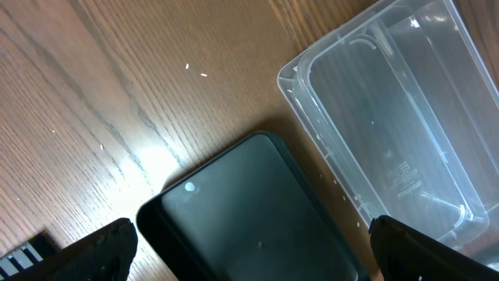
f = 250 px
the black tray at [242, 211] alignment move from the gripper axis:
Left 1 cm, down 15 cm.
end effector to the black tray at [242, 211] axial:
18 cm.
